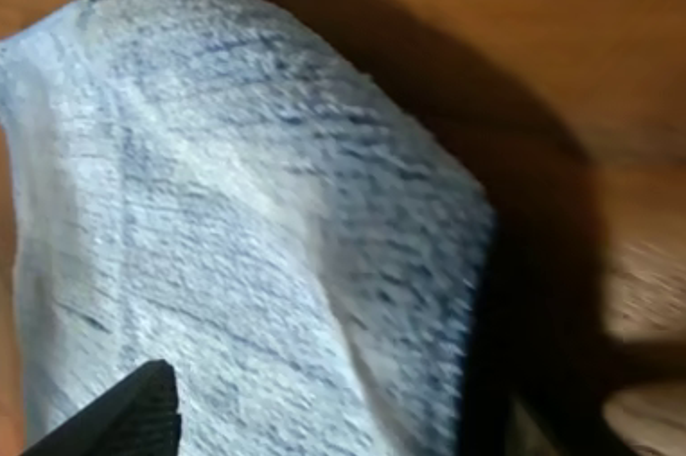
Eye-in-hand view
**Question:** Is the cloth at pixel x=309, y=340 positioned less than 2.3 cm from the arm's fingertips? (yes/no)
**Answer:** No.

